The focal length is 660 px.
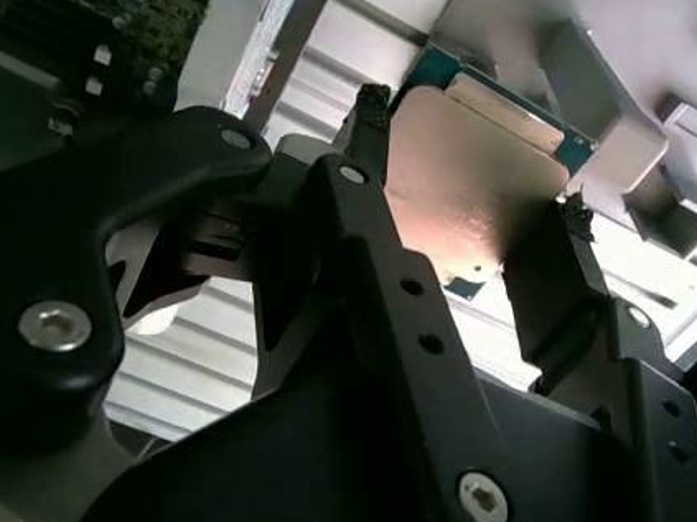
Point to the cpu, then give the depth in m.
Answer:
(480, 186), 0.144 m

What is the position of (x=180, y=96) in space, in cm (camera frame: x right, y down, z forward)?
(-5.7, -5.7, 22.8)

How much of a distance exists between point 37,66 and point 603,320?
37.2cm

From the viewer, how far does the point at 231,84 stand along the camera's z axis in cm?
22.3

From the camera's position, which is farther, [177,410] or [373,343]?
[177,410]

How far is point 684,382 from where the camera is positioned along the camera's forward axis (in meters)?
0.106

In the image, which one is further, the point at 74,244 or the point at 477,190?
the point at 477,190

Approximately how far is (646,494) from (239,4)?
184mm

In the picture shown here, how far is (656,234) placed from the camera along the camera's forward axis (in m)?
0.396

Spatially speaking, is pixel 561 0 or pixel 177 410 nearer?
pixel 561 0

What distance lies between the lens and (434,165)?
0.142 metres

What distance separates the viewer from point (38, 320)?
6.7 cm

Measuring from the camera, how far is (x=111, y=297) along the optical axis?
0.240 feet

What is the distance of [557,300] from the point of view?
0.130 m

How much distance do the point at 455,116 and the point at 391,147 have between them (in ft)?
0.051

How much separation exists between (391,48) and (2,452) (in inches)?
13.78

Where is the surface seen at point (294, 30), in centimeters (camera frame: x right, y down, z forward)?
(-3.0, -12.7, 35.8)

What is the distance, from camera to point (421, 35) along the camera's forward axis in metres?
0.373
